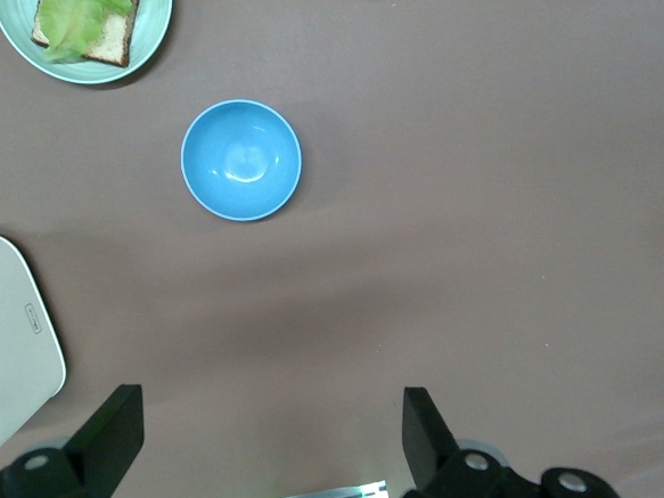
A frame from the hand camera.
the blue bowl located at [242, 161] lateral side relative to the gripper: Left
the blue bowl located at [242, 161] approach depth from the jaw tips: 38.0 centimetres
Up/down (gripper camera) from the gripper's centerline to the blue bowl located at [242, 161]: Up
